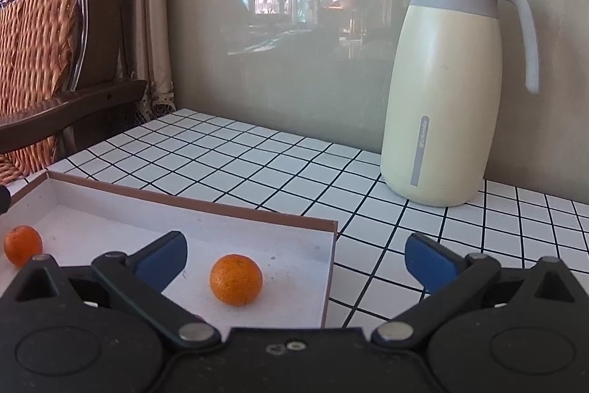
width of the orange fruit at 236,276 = 38 millimetres.
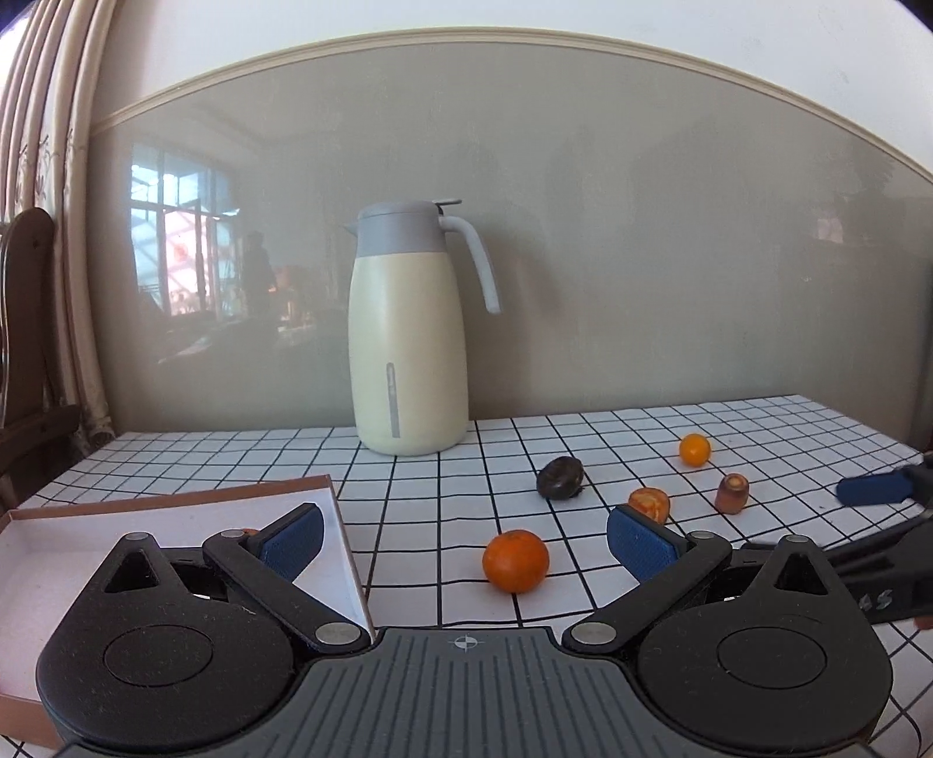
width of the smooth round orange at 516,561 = 40 millimetres.
